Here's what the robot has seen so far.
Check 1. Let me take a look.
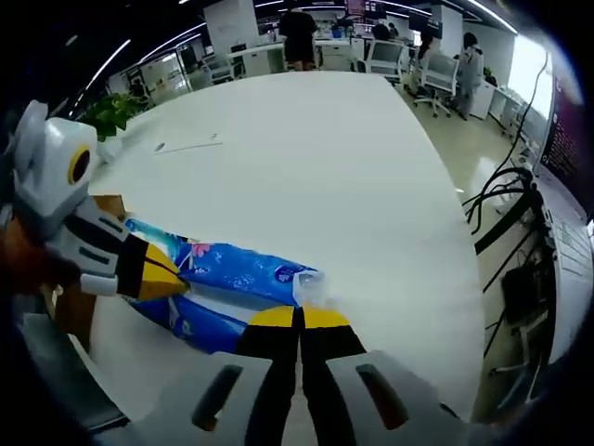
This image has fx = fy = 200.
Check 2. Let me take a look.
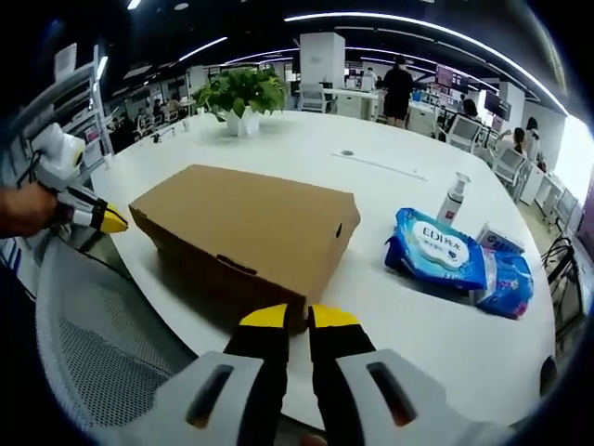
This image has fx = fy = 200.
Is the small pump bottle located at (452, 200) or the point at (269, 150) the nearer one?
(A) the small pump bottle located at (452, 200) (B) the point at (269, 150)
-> A
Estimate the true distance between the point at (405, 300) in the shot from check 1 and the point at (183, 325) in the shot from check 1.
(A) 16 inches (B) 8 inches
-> B
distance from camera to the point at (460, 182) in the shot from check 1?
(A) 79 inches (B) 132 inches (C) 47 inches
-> C
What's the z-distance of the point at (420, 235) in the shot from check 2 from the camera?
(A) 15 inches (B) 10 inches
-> B
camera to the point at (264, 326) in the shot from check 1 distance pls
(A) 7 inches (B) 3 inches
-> B
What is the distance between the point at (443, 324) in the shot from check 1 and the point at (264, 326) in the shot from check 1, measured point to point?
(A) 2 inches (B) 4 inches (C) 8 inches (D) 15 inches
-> C
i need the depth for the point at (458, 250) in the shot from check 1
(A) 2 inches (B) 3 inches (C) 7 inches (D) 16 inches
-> C
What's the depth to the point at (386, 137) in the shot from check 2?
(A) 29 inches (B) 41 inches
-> A
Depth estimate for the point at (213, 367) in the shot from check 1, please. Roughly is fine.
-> 2 inches
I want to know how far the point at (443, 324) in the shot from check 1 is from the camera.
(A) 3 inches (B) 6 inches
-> B
